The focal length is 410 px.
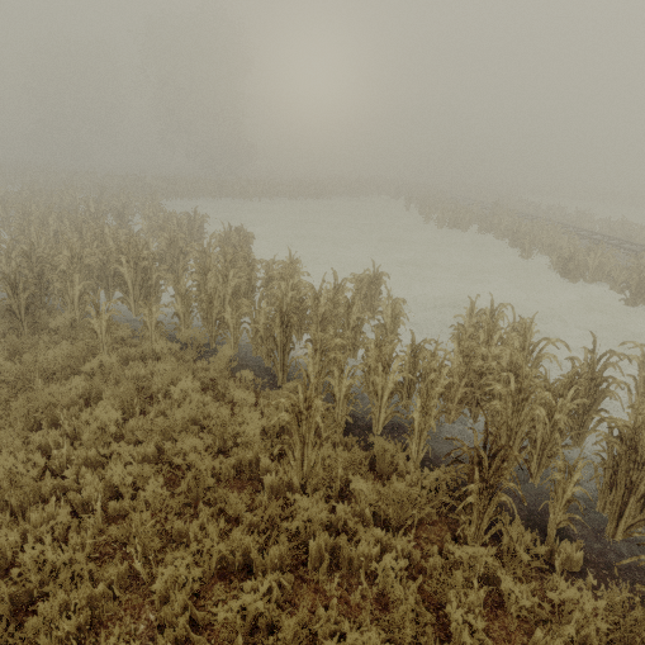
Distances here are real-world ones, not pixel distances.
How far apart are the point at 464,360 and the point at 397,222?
24542mm

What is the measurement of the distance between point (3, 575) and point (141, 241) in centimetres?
992

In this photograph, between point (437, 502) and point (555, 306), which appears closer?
point (437, 502)

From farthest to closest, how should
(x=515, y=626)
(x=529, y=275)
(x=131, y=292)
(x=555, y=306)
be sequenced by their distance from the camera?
1. (x=529, y=275)
2. (x=555, y=306)
3. (x=131, y=292)
4. (x=515, y=626)

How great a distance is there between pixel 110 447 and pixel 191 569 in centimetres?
233

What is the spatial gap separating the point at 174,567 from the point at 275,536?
1.11m

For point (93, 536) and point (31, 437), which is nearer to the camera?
point (93, 536)

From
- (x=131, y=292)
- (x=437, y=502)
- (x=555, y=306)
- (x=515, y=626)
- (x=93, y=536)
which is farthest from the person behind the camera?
(x=555, y=306)

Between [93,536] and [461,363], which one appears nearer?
[93,536]

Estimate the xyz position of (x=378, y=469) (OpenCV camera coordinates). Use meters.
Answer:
(0.83, 2.14, 6.15)

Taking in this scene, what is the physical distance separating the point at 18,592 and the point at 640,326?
1607 cm

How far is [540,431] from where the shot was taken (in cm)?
585

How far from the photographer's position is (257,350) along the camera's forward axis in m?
8.91

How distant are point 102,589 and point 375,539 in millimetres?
2894

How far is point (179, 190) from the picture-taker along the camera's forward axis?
3306 cm

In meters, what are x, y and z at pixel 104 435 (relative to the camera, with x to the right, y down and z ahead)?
(-3.30, 1.68, 6.41)

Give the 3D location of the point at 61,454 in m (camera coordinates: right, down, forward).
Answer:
(-3.71, 1.84, 6.05)

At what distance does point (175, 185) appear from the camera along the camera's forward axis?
109ft

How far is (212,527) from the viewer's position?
448cm
